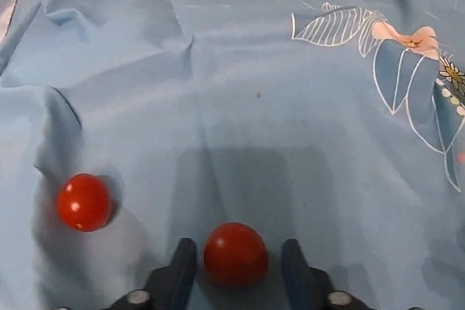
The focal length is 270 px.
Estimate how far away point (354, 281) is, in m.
0.123
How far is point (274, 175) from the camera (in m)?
0.154
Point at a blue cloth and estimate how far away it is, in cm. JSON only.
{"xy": [242, 89], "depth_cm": 18.9}
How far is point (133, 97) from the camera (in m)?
0.175
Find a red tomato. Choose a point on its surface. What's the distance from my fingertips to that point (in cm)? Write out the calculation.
Where the fingertips would meet: at (242, 249), depth ≈ 13.1 cm
Red tomato: at (235, 254), depth ≈ 11.0 cm
Ahead = object depth − fingertip depth = 11.0 − 13.1 = -2.1 cm
Right of the fingertips ≈ -0.3 cm
Down from the fingertips ≈ -0.3 cm
Distance = √(ahead² + right² + down²) = √((-2.1)² + (-0.3)² + (-0.3)²) = 2.1 cm
